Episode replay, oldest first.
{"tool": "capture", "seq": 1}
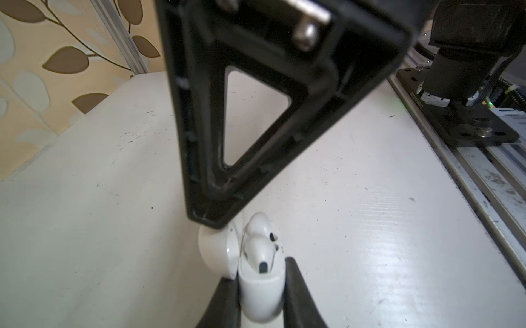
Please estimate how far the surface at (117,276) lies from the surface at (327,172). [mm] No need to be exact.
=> They're about 260mm apart.
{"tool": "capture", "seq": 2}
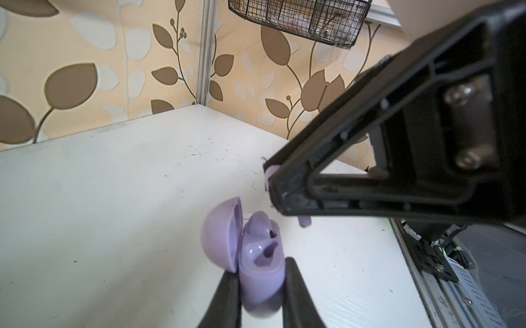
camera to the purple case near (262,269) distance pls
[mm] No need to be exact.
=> The purple case near (262,269) sits about 75mm away.
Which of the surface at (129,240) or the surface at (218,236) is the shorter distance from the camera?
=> The surface at (218,236) is closer to the camera.
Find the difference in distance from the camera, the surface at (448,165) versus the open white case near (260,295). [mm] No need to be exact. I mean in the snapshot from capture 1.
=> About 145mm.
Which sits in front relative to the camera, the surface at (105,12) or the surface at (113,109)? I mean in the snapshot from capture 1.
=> The surface at (113,109) is closer.
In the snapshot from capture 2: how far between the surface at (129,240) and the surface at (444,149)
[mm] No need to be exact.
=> About 314mm.
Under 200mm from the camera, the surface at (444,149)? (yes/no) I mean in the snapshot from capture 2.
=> yes
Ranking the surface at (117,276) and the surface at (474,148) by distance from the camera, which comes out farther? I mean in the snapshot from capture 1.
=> I'd go with the surface at (474,148).
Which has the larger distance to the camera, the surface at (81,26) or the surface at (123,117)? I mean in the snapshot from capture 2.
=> My answer is the surface at (123,117).
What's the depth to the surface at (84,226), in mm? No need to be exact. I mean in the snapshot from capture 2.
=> 239mm or so.
